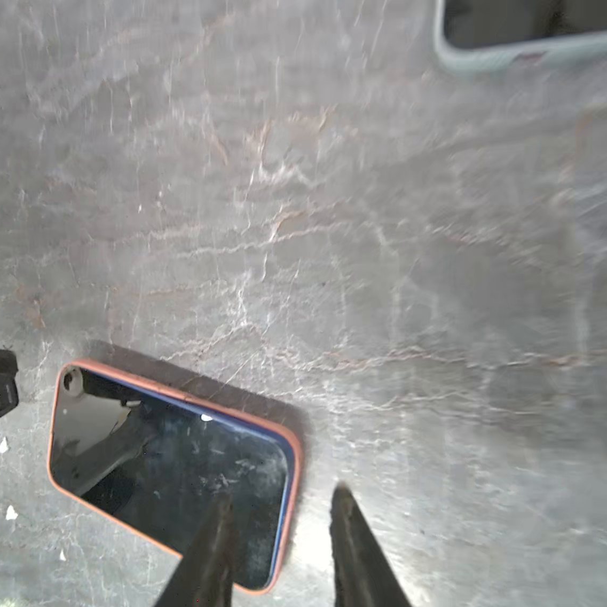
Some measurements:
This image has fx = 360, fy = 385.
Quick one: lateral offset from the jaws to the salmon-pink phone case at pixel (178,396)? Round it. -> Left: 5 cm
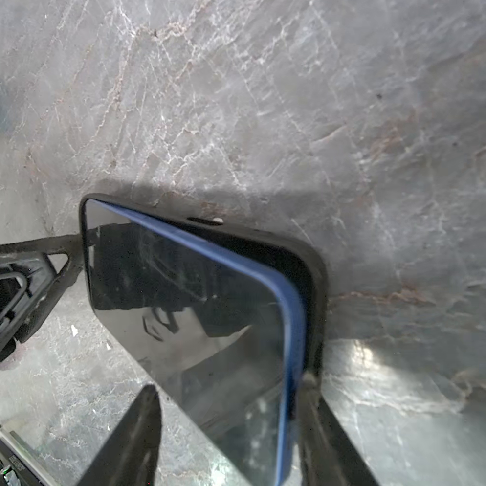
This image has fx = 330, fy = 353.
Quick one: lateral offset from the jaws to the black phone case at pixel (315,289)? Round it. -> Right: 3 cm
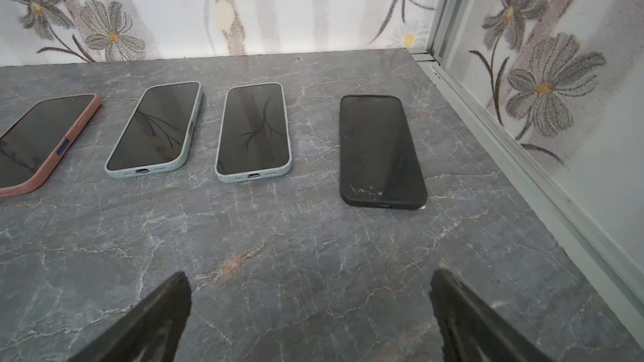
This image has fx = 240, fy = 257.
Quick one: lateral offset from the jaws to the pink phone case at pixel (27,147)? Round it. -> Left: 29 cm
